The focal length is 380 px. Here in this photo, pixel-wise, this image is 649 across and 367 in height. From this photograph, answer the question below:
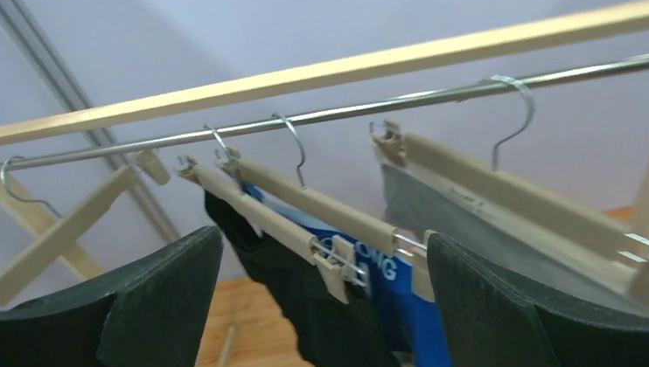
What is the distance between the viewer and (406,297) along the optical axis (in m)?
0.326

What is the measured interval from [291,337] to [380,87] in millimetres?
514

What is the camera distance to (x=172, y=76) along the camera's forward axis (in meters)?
0.619

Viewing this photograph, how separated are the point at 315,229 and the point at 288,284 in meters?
0.074

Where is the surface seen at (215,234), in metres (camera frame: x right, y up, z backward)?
(-0.043, -0.020, -0.150)

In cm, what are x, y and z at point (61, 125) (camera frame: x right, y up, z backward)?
(-22.4, 4.9, -31.6)

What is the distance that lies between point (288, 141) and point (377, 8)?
0.268 m

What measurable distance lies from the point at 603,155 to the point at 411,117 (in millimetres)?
405

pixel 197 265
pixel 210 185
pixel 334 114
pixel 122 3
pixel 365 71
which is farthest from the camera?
pixel 122 3

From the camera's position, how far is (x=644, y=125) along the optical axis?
69.9 cm

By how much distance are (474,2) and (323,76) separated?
0.426 metres

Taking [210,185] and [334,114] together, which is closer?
[334,114]

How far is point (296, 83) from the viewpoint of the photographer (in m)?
0.271

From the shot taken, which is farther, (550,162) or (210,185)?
(550,162)

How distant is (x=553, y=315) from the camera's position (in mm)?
67

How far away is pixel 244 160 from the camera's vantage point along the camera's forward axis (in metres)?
0.393

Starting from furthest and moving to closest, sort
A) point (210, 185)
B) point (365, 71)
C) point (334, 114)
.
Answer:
1. point (210, 185)
2. point (334, 114)
3. point (365, 71)

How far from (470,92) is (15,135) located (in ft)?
1.256

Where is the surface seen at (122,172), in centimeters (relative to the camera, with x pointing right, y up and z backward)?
(-25.3, 1.4, -46.6)

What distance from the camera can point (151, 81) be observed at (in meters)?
0.622

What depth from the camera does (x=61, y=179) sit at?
21.93 inches

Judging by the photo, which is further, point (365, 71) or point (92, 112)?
point (92, 112)

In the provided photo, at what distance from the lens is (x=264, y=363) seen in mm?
732
